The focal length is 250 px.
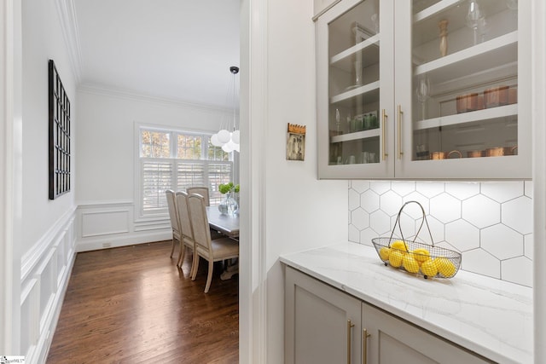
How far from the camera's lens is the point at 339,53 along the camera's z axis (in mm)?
1345

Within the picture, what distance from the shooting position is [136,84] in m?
4.06

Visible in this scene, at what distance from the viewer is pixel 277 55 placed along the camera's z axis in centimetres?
131

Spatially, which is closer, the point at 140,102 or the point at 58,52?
the point at 58,52

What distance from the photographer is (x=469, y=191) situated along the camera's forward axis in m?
1.14

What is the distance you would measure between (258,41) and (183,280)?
106 inches

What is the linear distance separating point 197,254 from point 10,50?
258 centimetres

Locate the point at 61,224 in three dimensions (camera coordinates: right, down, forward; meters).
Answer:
(-1.99, 0.40, 2.38)

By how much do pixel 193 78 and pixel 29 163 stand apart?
2.80 metres

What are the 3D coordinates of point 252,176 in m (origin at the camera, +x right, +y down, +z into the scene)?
(-0.10, -0.03, 1.26)

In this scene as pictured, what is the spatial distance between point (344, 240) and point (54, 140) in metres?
2.35

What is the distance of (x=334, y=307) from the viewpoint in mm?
1066

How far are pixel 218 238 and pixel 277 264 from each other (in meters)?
2.05

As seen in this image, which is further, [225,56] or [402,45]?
[225,56]

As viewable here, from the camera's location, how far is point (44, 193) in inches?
70.0

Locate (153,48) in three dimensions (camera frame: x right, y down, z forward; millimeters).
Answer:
(-1381, -1554, 2922)

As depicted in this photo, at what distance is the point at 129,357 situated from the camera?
171 cm

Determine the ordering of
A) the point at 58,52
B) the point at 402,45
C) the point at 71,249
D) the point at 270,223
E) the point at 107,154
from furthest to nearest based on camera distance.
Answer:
the point at 107,154, the point at 71,249, the point at 58,52, the point at 270,223, the point at 402,45

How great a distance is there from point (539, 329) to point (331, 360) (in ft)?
2.54

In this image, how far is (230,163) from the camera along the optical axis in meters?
5.71

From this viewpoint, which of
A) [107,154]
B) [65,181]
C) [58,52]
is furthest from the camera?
[107,154]

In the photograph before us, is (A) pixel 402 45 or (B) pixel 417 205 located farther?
(B) pixel 417 205

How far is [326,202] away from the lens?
1.52 meters
